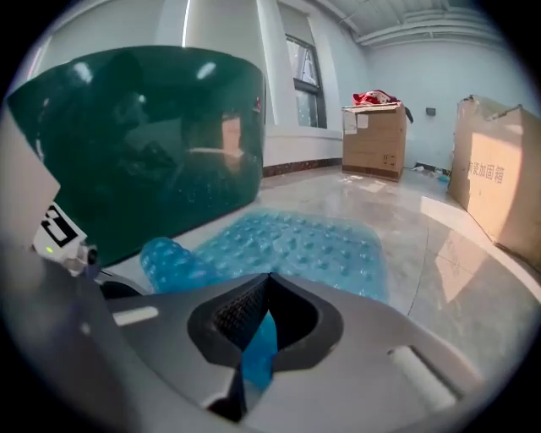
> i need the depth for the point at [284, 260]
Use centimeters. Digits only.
24.2
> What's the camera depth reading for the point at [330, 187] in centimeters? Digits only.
64.1
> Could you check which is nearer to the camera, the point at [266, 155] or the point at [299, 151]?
point at [266, 155]
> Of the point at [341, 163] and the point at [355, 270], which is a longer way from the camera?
point at [341, 163]
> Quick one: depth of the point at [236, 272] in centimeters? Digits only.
22.4
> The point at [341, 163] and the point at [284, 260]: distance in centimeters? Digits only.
168.3
